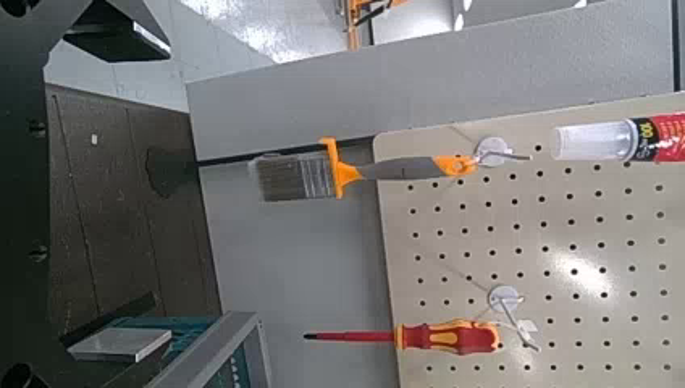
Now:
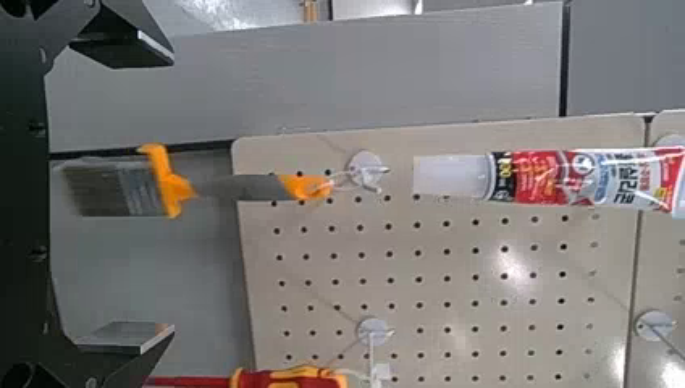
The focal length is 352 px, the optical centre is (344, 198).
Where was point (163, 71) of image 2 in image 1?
[310, 86]
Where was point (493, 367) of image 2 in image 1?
[625, 332]
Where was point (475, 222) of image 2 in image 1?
[598, 193]
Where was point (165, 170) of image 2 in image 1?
[336, 158]
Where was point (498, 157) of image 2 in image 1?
[637, 122]
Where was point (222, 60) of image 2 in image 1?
[358, 72]
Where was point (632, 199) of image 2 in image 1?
out of view
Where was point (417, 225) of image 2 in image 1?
[542, 199]
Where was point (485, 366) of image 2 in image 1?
[615, 330]
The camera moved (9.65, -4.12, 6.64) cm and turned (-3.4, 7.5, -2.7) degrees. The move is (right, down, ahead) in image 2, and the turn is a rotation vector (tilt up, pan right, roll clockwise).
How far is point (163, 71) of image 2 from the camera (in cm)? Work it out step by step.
Match in image 1: (310, 86)
Lens distortion: small
With the camera's turn undone = (310, 86) rotated by (3.4, -7.5, 2.7) degrees = (267, 57)
Shift in x = 267 - 163 = 104 px
Pixels from centre = 267 - 344 = -77 px
Depth = (focal length * move right - pixels from centre * move ahead) / shift = (352 * 9.65 - (-77) * 6.64) / 104 = (3396.8 - (-511.28)) / 104 = 3908.08 / 104 = 37.6 cm
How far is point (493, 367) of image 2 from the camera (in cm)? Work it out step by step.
Match in image 1: (625, 332)
Lens distortion: small
With the camera's turn undone = (625, 332) rotated by (3.4, -7.5, 2.7) degrees = (547, 309)
Shift in y = 309 - 367 = -58 px
Pixels from centre = 309 - 198 = 111 px
Depth = (focal length * move down - pixels from centre * move ahead) / shift = (352 * (-4.12) - 111 * 6.64) / (-58) = (-1450.24 - 737.04) / (-58) = -2187.28 / (-58) = 37.7 cm
